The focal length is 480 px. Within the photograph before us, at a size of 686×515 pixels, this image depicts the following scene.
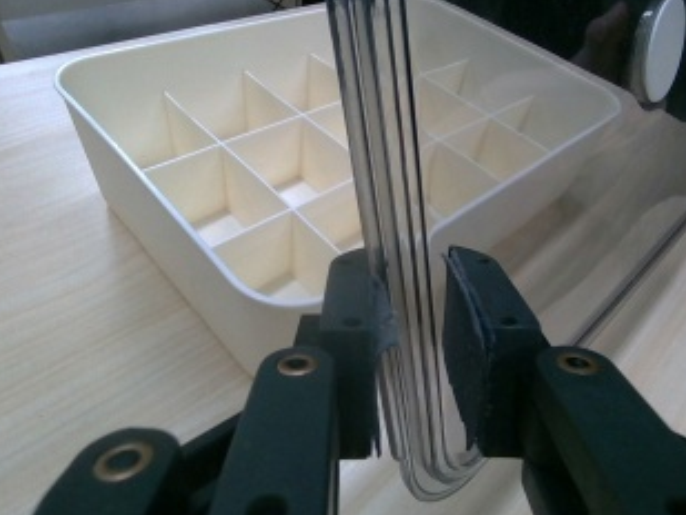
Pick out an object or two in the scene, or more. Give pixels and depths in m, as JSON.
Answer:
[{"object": "box", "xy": [169, 225], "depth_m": 0.202}]

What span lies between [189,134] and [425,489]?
0.242 m

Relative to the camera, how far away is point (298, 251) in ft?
0.826

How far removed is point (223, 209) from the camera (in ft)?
0.977

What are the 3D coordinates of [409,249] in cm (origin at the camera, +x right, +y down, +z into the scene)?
(1.2, -0.1, 8.3)

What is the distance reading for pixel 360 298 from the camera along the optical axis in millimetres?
87

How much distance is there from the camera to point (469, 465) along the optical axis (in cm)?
12.6

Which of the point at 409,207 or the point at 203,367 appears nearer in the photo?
the point at 409,207

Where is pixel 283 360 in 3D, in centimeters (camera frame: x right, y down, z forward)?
(-0.9, 1.5, 7.3)

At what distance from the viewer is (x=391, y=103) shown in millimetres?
73

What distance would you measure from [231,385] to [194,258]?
0.222 ft

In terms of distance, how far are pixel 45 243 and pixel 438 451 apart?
0.809 feet

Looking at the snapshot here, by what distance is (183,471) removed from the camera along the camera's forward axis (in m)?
0.061

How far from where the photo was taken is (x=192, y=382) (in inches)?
8.89

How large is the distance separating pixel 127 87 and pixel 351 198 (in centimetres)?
14.3

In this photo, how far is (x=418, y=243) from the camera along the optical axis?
0.274 feet

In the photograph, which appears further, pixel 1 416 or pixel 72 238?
pixel 72 238

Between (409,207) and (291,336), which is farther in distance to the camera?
(291,336)
